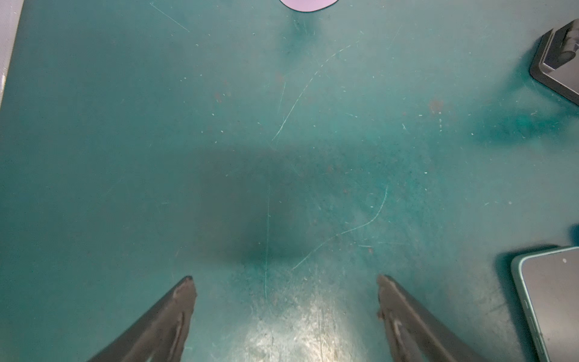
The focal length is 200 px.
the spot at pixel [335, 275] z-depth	0.165 meters
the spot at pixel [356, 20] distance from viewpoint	0.223 meters
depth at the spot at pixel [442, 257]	0.173 meters
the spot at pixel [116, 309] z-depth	0.151 meters
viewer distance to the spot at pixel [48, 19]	0.201 meters
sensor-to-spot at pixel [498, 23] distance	0.234 meters
